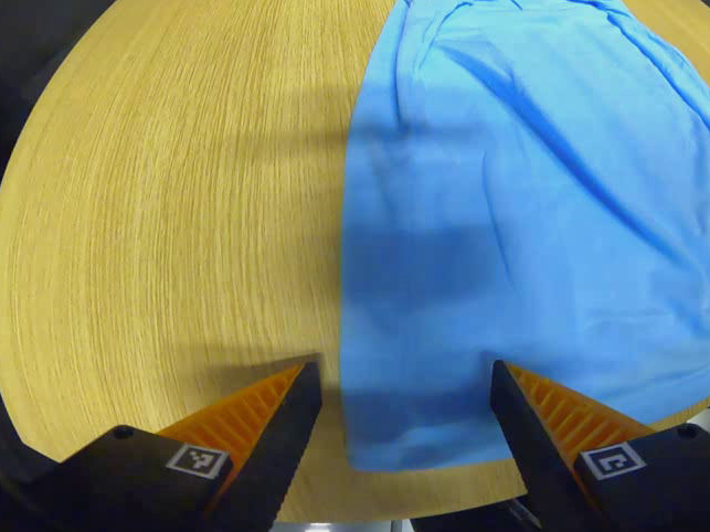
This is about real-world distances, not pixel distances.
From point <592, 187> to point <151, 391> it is 29 cm.
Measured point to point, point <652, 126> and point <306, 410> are 30 cm apart.
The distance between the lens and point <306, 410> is 14 cm.
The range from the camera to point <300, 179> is 19 cm.
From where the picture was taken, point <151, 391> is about 17 cm away.
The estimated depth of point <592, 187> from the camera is 17 cm.
